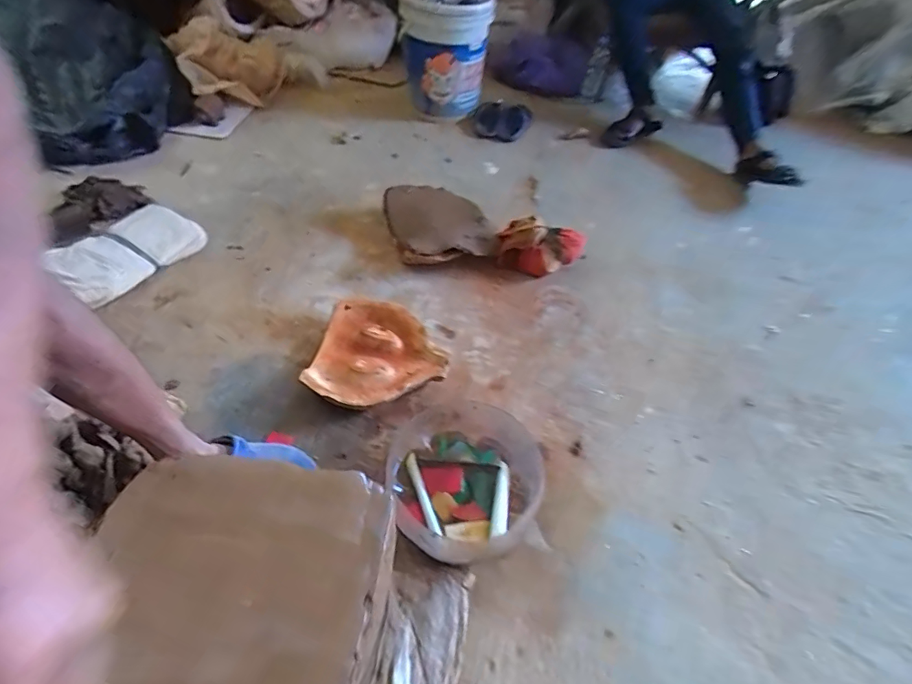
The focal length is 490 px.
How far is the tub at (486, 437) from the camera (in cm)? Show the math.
Edge pixels: (465, 400), (465, 565)
Physical size ≈ 26.8 cm
Size in pixels = 565 - 400 = 165 px
Distance from the camera = focal length * physical size / size in pixels = 490 * 26.8 / 165 = 79.6 cm
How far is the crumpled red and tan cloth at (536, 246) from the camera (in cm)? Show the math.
Edge pixels: (499, 245), (585, 245)
Physical size ≈ 21.5 cm
Size in pixels = 585 - 499 = 86 px
Distance from the camera = focal length * physical size / size in pixels = 490 * 21.5 / 86 = 122.5 cm
